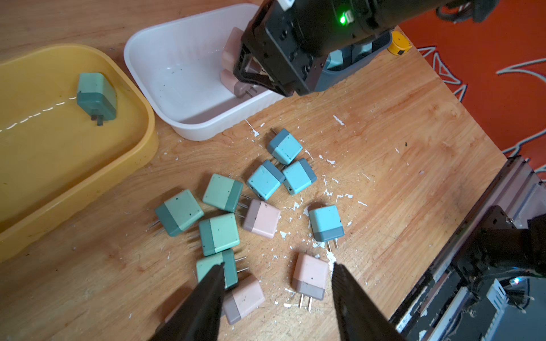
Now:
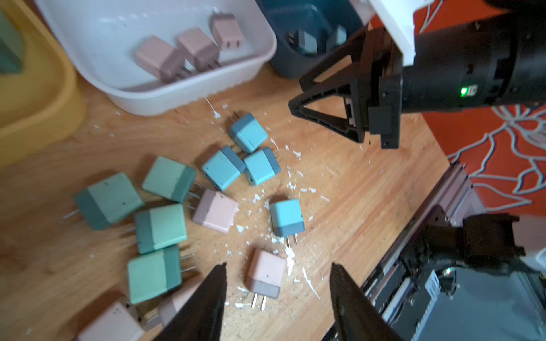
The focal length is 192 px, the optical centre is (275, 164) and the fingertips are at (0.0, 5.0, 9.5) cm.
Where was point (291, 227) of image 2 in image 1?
[331, 232]
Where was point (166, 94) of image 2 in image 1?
[216, 122]
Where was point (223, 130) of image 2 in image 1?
[262, 146]
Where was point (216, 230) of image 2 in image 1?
[263, 235]
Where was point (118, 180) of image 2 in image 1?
[185, 195]
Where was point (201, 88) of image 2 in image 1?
[243, 113]
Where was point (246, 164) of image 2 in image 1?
[285, 175]
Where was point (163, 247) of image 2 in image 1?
[221, 250]
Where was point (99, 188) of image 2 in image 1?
[172, 202]
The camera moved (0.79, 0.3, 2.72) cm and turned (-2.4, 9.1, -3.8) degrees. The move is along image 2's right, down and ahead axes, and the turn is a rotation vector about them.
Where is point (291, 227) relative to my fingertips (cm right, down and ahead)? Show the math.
Same point in image 1: (331, 232)
Lens distortion: small
Corrected for the turn = (331, 232) rotated by (2.4, -9.1, 3.8) degrees = (294, 224)
Shift in x = 294 - 291 = 3 px, too small to triangulate
Estimated depth ~ 27.0 cm
Right of the camera ~ 2.3 cm
Down from the camera ~ 8.2 cm
From the fingertips = (right, down, depth) - fingertips = (2.3, 8.2, 27.0) - (0.0, 5.0, 9.5) = (2.3, 3.2, 17.5) cm
Is that point where the fingertips would close? no
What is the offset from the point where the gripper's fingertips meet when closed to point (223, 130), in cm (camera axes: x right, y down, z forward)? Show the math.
Same point in image 1: (262, 146)
Lens distortion: small
Corrected for the turn = (262, 146) rotated by (2.4, -9.1, 3.8) degrees = (232, 135)
Shift in x = 232 - 223 = 9 px, too small to triangulate
Estimated depth ~ 29.2 cm
Right of the camera ~ -8.1 cm
Down from the camera ~ -4.9 cm
From the fingertips = (right, down, depth) - fingertips = (-8.1, -4.9, 29.2) - (0.0, 5.0, 9.5) = (-8.1, -9.9, 19.7) cm
Is that point where the fingertips would close? no
